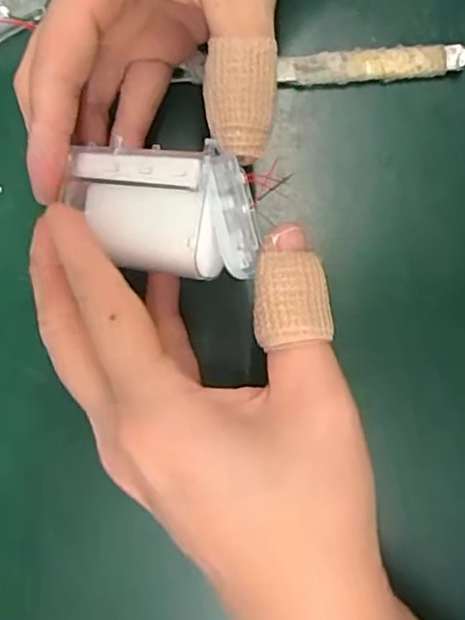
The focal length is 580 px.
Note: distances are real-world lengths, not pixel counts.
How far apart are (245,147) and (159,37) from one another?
0.222ft

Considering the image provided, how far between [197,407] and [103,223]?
72 mm

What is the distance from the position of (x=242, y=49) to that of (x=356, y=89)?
0.301ft

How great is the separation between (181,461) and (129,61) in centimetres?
14.7

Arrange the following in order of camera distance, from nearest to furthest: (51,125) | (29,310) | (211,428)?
(211,428), (51,125), (29,310)

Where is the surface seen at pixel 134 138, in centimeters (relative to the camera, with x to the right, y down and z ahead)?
(-3.7, -6.6, 21.6)

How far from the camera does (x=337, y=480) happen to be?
0.155 metres

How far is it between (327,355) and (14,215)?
14.6 cm

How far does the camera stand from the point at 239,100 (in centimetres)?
16.9

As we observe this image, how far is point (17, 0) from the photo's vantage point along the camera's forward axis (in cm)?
23.3

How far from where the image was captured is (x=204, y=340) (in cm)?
23.7

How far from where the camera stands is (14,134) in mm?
241

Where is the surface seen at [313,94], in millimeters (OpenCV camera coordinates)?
(35, -92, 241)

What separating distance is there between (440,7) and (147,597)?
0.877 feet

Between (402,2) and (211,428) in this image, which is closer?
(211,428)

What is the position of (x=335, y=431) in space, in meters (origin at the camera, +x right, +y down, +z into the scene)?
(0.027, 0.032, 0.158)

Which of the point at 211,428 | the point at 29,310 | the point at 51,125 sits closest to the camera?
the point at 211,428

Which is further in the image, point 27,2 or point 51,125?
point 27,2

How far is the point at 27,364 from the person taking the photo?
22.8 centimetres

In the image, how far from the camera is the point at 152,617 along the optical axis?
0.222 metres

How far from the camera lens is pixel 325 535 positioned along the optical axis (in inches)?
5.95

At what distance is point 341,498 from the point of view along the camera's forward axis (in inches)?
6.08

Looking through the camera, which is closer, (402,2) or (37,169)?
(37,169)
